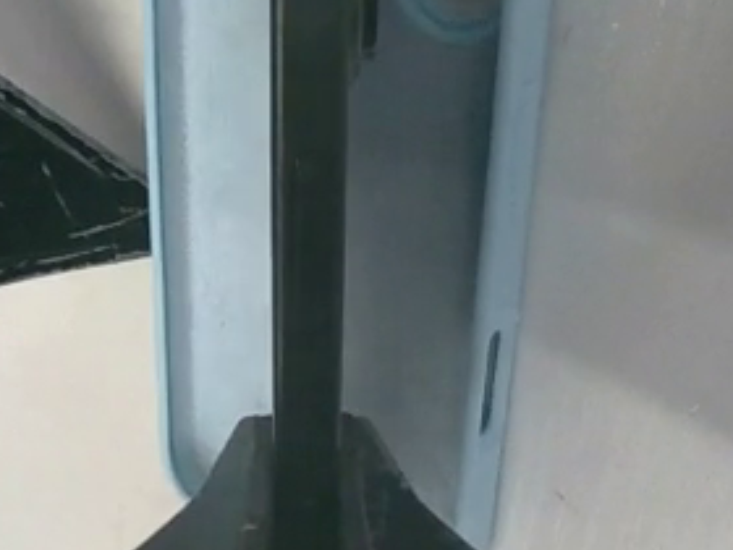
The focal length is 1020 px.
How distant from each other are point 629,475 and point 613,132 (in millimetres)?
56

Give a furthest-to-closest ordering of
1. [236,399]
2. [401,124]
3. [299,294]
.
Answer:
[236,399] → [401,124] → [299,294]

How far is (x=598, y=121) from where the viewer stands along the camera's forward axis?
15.3cm

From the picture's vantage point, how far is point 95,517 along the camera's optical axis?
0.862 ft

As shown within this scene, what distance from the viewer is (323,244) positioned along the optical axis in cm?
10.6

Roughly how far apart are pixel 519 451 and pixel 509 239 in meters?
0.04

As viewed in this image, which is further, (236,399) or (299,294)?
(236,399)

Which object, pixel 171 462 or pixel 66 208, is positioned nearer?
pixel 66 208

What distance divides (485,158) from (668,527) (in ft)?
0.22

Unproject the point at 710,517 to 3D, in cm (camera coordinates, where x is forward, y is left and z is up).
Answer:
(16.1, -5.4, -3.8)

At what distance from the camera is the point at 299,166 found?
10.4 cm

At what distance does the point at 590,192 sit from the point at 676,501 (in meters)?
0.05

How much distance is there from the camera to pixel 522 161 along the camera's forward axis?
0.16 metres

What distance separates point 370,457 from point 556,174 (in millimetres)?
59

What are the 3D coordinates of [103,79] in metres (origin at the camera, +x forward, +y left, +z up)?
(0.212, 0.055, 0.040)

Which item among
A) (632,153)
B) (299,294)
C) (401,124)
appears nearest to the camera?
(299,294)

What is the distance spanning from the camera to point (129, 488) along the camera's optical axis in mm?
249

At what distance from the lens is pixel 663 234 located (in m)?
0.15

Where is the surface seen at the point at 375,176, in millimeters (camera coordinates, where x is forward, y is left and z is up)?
(178, -1, 17)

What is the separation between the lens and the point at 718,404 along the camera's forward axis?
6.08 inches

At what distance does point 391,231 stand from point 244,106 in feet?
0.12

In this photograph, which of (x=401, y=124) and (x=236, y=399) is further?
(x=236, y=399)

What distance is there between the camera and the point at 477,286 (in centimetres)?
17.3
